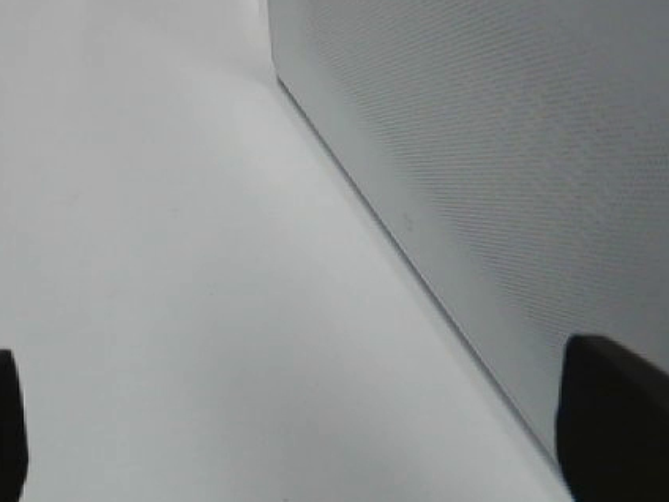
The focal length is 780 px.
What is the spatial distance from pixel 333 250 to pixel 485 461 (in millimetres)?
137

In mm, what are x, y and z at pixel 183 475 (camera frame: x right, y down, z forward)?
(-70, 104, 366)

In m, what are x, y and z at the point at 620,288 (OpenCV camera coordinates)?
(0.095, 0.012, 0.269)

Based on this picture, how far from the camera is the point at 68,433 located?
1.239 feet

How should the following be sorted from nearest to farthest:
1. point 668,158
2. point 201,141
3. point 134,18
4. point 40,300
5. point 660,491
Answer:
point 660,491 < point 668,158 < point 40,300 < point 201,141 < point 134,18

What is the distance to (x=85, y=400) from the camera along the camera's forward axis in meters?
0.387

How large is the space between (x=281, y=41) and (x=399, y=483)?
10.60 inches

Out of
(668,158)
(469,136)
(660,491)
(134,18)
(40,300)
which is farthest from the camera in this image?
(134,18)

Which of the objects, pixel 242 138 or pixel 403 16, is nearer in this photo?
pixel 403 16

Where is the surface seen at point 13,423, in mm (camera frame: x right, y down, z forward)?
(-47, 25, 115)

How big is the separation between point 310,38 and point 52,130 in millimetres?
184

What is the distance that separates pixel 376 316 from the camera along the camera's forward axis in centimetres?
41.5

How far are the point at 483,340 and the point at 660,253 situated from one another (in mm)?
155

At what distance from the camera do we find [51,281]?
0.428 metres

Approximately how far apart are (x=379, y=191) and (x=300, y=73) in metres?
0.097

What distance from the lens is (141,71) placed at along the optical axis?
52.9cm

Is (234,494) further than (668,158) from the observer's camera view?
Yes

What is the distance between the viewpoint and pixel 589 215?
0.269 metres

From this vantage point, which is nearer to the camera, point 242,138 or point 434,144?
point 434,144

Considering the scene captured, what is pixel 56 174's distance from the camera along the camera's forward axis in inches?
18.67

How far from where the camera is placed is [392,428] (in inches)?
14.95

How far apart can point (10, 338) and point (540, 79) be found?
298 millimetres

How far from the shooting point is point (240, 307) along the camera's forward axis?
419 mm
